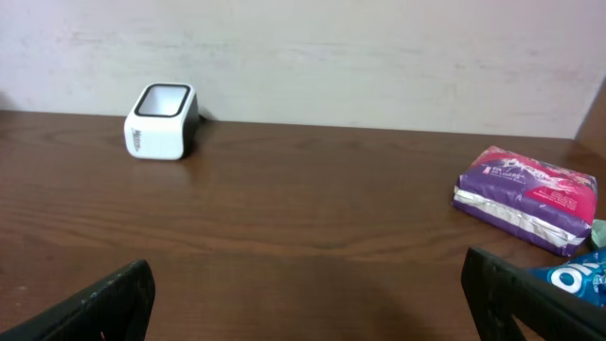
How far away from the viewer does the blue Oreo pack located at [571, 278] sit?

10.6in

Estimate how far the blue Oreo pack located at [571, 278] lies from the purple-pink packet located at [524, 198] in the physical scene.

3.8in

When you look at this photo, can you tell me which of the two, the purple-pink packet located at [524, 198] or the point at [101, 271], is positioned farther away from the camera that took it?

the purple-pink packet located at [524, 198]

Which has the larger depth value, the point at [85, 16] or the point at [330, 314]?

the point at [85, 16]

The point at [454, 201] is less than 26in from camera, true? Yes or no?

yes

